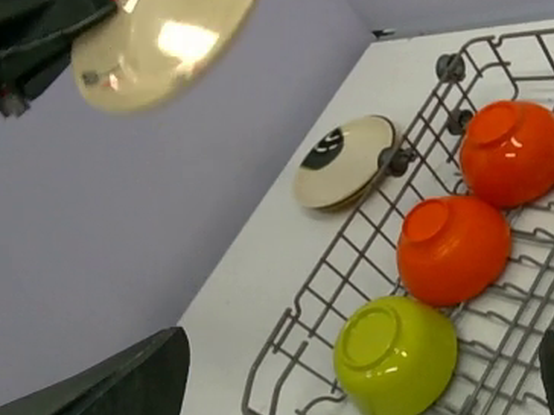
> Order the surface at x=12, y=142 and the surface at x=236, y=158 by distance to the camera: which is closest?
The surface at x=12, y=142
> Order the surface at x=429, y=392 and the table @ x=270, y=245 by distance to the camera: which is closest?
The surface at x=429, y=392
> Order the surface at x=407, y=237 and the surface at x=253, y=242 by distance to the camera: which is closest?
The surface at x=407, y=237
> How much distance separates the camera from the surface at x=197, y=196?
About 889 mm
> Need depth of the surface at x=105, y=321 from the camera.
About 841 mm
